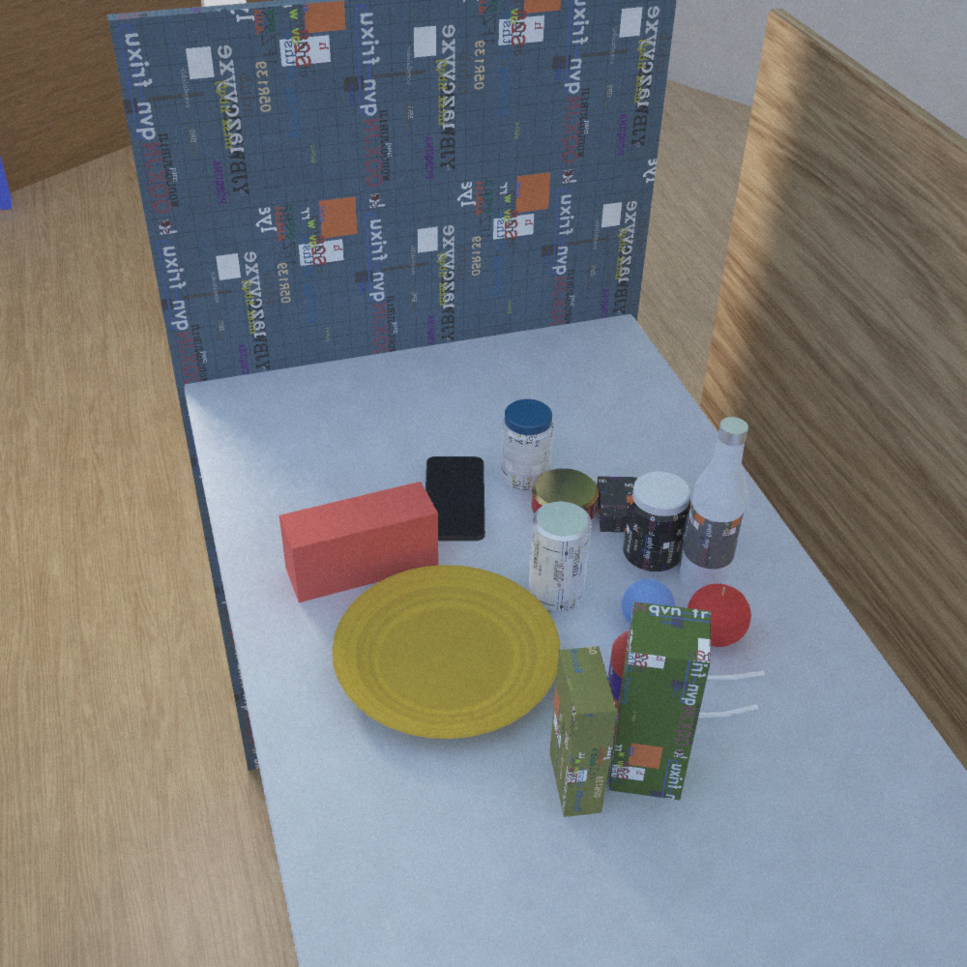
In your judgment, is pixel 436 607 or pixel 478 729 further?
pixel 436 607

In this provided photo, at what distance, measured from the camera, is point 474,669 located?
51.71 inches

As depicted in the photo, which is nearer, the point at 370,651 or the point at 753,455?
the point at 370,651

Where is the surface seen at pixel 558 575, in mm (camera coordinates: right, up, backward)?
(85, -105, -1343)

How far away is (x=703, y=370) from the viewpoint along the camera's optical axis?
338.1cm

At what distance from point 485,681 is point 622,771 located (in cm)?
19.6

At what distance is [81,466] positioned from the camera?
118.44 inches

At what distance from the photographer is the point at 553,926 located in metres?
1.089

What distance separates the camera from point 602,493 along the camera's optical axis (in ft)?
4.944

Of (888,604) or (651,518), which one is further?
(888,604)

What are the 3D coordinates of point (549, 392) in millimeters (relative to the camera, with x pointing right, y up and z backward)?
(96, 133, -1716)

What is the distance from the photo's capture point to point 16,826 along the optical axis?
2.218m

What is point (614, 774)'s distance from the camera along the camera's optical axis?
1.182 m

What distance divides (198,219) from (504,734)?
79.3 cm

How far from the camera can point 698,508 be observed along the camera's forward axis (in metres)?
1.347

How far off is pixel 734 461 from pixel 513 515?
1.064 feet

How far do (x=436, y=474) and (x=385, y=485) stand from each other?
0.227ft

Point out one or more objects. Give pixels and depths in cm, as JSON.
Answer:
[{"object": "plate", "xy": [446, 652], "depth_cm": 133.2}, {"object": "jar", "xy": [657, 521], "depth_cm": 138.0}]
